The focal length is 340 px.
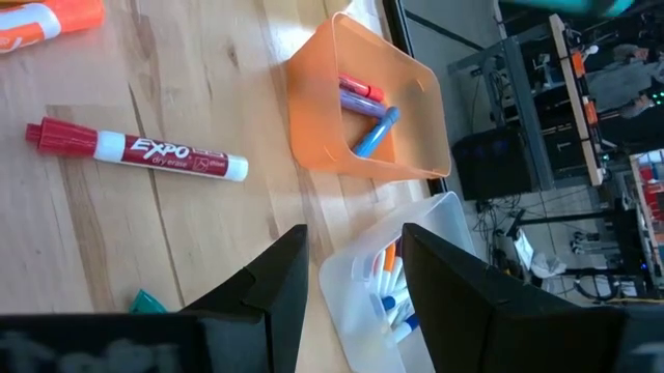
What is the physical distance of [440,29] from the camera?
2805 millimetres

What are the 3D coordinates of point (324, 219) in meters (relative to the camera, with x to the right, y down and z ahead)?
(-0.006, 0.033, 0.314)

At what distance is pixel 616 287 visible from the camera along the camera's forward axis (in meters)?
2.978

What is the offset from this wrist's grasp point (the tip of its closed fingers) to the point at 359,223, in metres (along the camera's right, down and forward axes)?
(0.020, 0.023, 0.242)

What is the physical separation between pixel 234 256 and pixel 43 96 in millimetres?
145

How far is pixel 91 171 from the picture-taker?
188 millimetres

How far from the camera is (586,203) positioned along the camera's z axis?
3306mm

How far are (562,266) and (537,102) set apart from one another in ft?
4.918

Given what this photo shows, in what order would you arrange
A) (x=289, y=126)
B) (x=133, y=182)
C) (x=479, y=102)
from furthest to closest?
(x=479, y=102), (x=289, y=126), (x=133, y=182)

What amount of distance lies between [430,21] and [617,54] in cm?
137.9

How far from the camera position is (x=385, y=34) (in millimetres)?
466

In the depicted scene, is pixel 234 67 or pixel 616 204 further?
pixel 616 204

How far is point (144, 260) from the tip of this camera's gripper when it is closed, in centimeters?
15.3

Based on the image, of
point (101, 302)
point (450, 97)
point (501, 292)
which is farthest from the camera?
point (450, 97)

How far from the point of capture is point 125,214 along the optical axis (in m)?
0.196

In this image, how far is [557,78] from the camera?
2.444m

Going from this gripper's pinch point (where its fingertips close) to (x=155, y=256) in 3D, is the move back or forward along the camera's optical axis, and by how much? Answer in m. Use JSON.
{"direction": "forward", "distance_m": 0.094}

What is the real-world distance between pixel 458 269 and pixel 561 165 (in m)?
2.813

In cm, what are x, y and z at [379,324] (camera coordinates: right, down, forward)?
(3.8, 10.9, 26.0)

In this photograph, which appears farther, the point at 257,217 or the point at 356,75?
the point at 356,75

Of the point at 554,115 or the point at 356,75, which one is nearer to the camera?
the point at 356,75

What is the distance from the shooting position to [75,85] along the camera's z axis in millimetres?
189

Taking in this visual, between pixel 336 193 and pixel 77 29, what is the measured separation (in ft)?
0.754

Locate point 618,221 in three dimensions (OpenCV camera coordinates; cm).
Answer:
(214.5, 27.9, 247.5)

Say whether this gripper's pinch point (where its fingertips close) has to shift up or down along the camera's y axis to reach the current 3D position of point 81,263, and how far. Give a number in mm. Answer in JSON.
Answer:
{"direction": "down", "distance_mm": 24}

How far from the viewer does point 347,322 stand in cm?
28.6

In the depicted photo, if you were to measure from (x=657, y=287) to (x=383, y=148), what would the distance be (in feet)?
10.163
